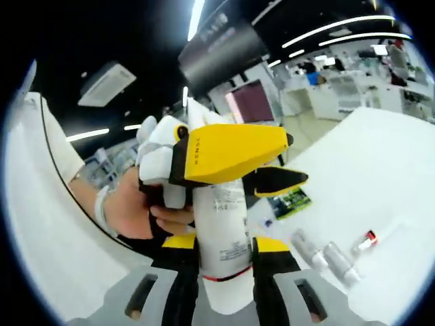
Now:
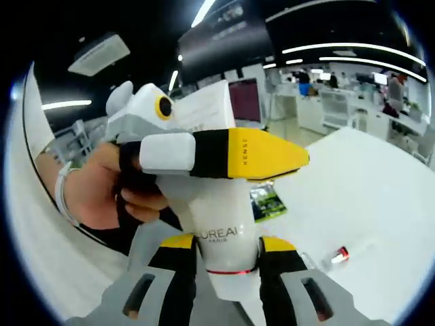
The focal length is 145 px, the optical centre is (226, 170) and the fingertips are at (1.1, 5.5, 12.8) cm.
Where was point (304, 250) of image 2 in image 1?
[332, 240]
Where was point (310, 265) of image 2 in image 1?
[337, 254]
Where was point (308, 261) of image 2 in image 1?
[336, 250]
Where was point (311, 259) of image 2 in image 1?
[338, 248]
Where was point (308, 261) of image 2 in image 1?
[336, 251]
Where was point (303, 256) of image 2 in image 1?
[330, 246]
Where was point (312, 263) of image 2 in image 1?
[339, 252]
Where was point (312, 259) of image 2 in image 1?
[339, 248]
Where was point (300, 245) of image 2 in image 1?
[327, 235]
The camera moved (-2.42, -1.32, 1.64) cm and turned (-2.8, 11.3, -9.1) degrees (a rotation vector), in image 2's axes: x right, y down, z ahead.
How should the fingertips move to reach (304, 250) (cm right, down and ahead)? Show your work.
In image 1: (332, 240)
Lens distortion: too large to triangulate
Estimated depth ~ 26.8 cm
Right of the camera ~ 18.8 cm
Down from the camera ~ 19.3 cm
Offset = (right, down, depth) - fingertips = (18.8, 19.3, 26.8) - (1.1, 5.5, 12.8) = (17.7, 13.8, 14.0) cm
Would closing now pinch that exact spot? no
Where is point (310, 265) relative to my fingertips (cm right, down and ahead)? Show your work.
In image 1: (337, 254)
Lens distortion: too large to triangulate
Estimated depth ~ 21.5 cm
Right of the camera ~ 17.6 cm
Down from the camera ~ 19.9 cm
Offset = (right, down, depth) - fingertips = (17.6, 19.9, 21.5) - (1.1, 5.5, 12.8) = (16.5, 14.4, 8.7) cm
Would closing now pinch that exact spot? no
